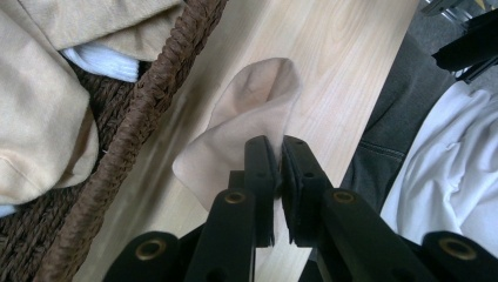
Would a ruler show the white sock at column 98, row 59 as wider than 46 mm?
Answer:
No
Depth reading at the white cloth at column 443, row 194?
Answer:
290 mm
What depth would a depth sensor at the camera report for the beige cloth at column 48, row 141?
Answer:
153 mm
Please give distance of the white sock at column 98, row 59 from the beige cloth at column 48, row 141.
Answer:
63 mm
